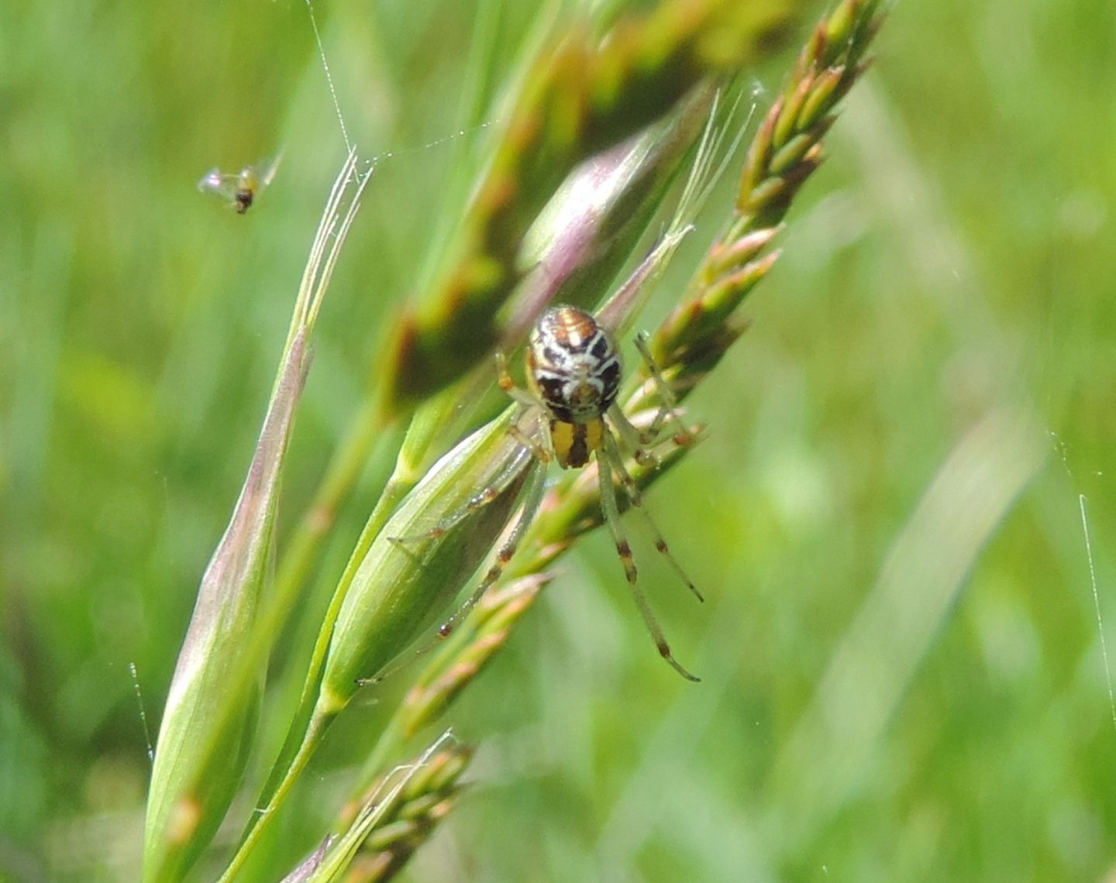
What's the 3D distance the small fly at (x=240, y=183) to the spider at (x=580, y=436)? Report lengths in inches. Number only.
0.5
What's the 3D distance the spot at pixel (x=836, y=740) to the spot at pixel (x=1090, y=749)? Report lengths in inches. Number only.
0.4
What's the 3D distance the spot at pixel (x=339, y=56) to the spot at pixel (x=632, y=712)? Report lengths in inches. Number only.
1.1
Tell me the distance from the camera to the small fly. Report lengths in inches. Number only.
2.1
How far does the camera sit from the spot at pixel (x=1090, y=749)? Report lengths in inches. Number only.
2.4
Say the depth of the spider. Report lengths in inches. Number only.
2.0
